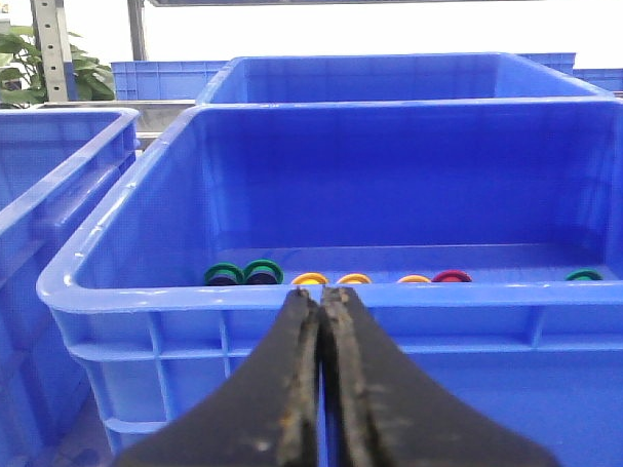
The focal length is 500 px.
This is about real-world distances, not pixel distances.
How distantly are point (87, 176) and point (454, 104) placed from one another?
0.326 meters

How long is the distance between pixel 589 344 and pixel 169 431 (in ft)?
0.689

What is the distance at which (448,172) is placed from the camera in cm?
50.7

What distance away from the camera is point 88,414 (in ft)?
1.151

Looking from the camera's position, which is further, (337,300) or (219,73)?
(219,73)

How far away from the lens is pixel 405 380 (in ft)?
0.246

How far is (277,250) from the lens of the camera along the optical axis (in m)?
0.542

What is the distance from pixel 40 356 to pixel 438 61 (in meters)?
0.654

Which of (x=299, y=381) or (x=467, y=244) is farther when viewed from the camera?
(x=467, y=244)

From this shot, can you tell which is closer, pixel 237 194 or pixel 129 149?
pixel 129 149

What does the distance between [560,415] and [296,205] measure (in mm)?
327

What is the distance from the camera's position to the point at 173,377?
0.751 feet

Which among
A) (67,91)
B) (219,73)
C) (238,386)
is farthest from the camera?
(67,91)

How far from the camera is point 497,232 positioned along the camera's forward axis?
0.540 metres

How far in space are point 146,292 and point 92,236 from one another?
61 mm

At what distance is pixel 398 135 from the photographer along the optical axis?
19.20 inches

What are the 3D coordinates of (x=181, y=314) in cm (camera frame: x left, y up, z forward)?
(5.3, -3.3, 21.0)

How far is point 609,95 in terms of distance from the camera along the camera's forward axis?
1.612ft

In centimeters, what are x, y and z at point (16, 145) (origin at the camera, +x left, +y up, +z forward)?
(28.3, 8.5, 49.1)

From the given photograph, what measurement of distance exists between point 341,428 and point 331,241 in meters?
0.458

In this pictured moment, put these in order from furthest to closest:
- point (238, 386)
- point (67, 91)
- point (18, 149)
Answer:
1. point (67, 91)
2. point (18, 149)
3. point (238, 386)

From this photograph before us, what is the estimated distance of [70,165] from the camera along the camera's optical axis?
346 millimetres

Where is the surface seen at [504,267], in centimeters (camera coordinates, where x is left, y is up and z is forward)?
(-19.4, -3.4, 51.1)
